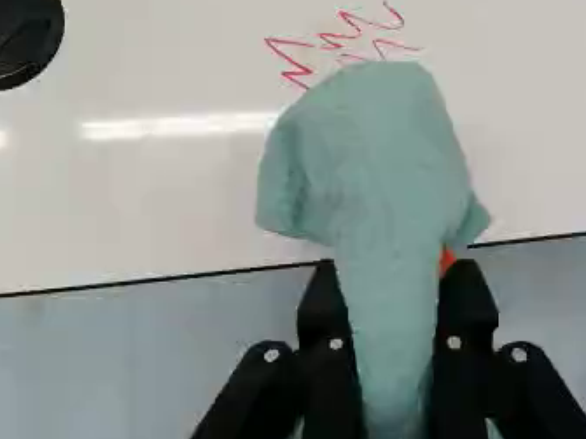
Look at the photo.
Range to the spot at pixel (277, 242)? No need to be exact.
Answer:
27 cm
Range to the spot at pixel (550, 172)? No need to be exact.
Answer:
24 cm
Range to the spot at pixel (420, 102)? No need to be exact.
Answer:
18 cm
